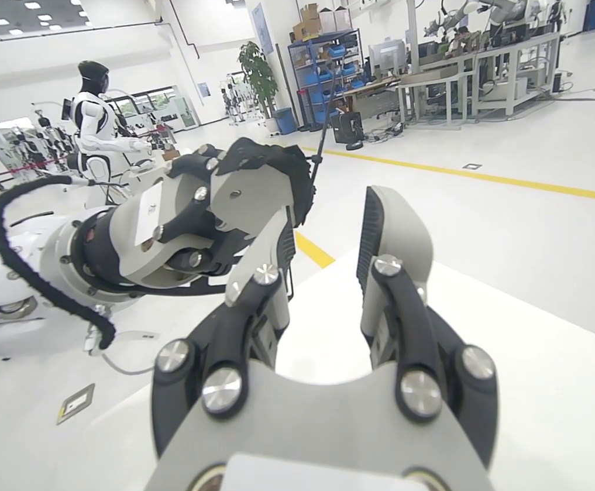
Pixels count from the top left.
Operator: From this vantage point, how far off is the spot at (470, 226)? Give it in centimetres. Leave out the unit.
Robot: 152.3
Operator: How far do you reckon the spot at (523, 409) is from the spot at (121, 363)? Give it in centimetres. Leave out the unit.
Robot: 171.1
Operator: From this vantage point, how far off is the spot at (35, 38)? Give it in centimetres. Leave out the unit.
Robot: 458.9
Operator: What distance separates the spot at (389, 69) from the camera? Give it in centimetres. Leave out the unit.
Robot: 352.2
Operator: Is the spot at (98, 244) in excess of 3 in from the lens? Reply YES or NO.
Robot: YES
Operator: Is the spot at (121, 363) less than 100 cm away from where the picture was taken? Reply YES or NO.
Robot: NO
